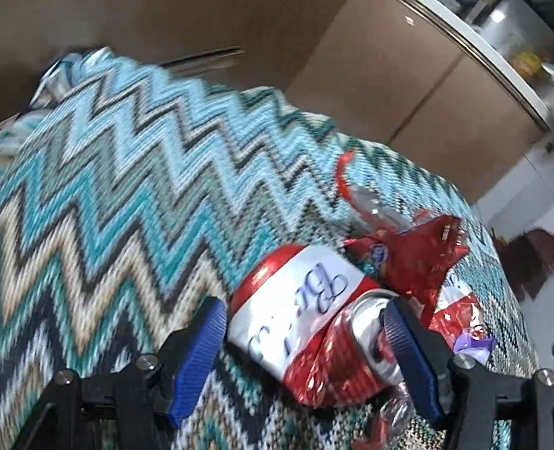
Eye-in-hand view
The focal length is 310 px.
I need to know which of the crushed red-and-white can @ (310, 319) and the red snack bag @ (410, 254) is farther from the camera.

The red snack bag

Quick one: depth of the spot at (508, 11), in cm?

92.3 cm

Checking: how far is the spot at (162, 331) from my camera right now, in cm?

13.4 cm

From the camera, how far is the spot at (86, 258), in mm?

134 mm

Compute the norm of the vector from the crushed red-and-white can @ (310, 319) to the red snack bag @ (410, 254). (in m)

0.077 m

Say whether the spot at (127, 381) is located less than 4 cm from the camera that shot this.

Nope

